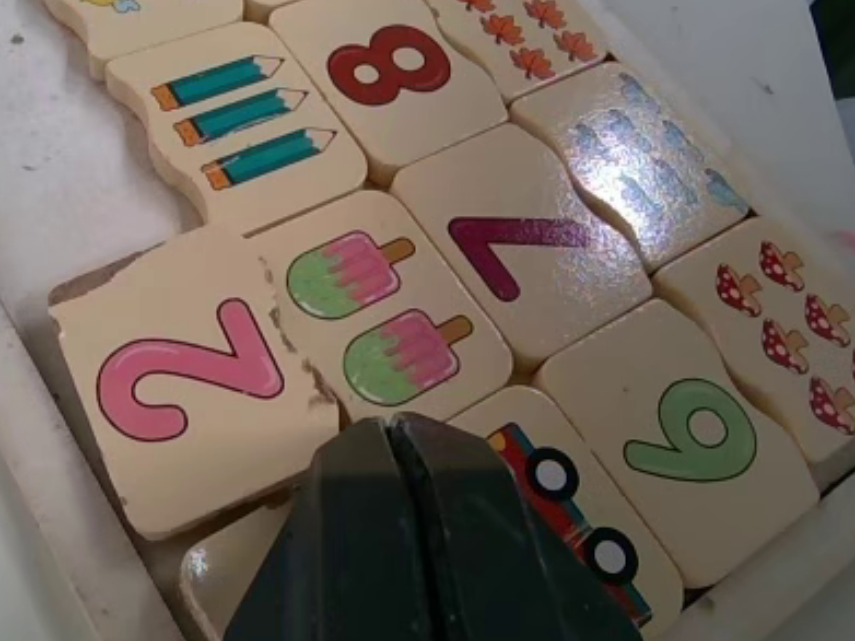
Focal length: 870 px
Q: If each object's y is its pixel distance from the top edge of the image, which is nearer zero, the tile at 552,274 or the green digit?
A: the tile
Q: A curtain is lowered over the photo from its top edge. Which of the tile at 552,274 or the green digit gets covered first?
A: the tile
Q: Suppose a fan blew on the green digit from the side that faces away from the centre of the picture. Which way would it get pushed, left or right?
A: left
